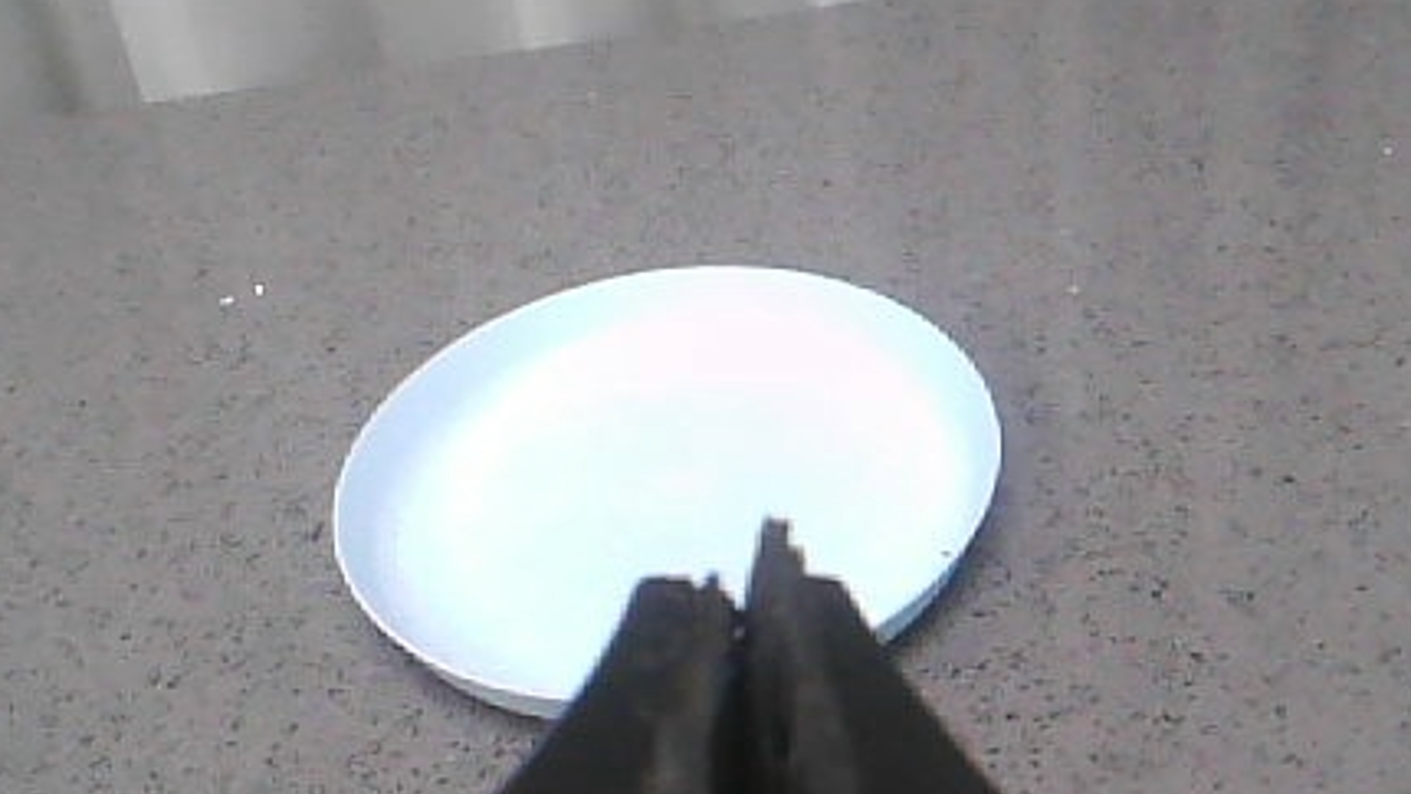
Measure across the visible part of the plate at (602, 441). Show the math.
Real size: about 18.4 cm
Edge pixels: (336, 551), (992, 403)
Size in pixels = sqrt((992 - 336)^2 + (551 - 403)^2) = 672 px
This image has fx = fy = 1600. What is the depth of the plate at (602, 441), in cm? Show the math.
Depth = focal length * real size / size in pixels = 1600 * 18.4 / 672 = 43.8 cm
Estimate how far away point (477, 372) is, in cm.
50.1
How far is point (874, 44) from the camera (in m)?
0.701
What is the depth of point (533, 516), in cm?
46.1
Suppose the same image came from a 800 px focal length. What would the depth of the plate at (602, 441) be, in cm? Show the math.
Depth = focal length * real size / size in pixels = 800 * 18.4 / 672 = 21.9 cm
